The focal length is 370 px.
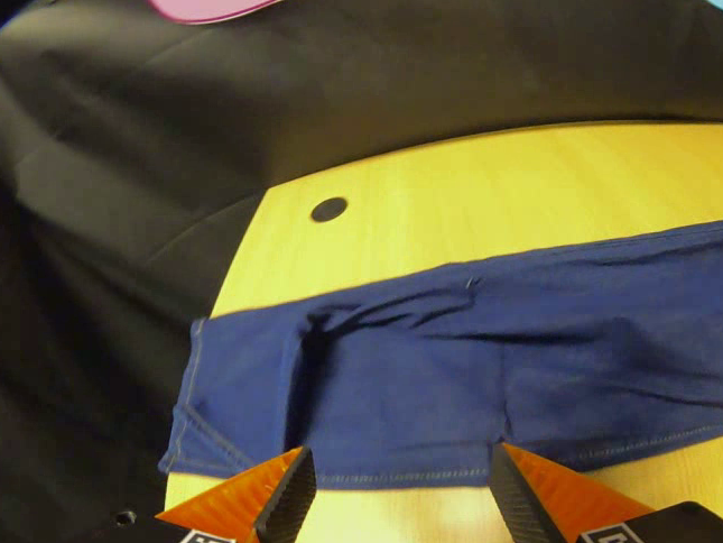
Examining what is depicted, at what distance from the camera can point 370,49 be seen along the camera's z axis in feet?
1.056

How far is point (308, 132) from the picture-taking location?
0.405 metres

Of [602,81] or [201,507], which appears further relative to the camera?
[602,81]

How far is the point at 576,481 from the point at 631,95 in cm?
50.0

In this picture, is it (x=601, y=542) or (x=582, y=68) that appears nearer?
(x=601, y=542)

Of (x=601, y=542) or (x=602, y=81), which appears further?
(x=602, y=81)

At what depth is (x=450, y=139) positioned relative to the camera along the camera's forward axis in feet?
1.361

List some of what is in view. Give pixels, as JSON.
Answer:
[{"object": "yellow wooden table", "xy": [531, 182]}, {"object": "dark blue denim jeans", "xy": [531, 351]}]

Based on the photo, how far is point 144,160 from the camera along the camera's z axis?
1.346 ft

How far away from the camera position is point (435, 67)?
336 mm

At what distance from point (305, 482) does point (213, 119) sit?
435 millimetres

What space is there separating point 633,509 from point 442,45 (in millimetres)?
442

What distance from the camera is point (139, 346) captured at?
58.0 cm

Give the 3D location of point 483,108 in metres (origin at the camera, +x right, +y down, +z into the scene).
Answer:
(0.139, -0.227, 0.373)

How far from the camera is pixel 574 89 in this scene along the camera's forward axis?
0.332 m

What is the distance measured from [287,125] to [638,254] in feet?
1.279

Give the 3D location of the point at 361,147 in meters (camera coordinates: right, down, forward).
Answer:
(-0.003, -0.176, 0.423)

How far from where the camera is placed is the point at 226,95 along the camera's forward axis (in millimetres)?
357
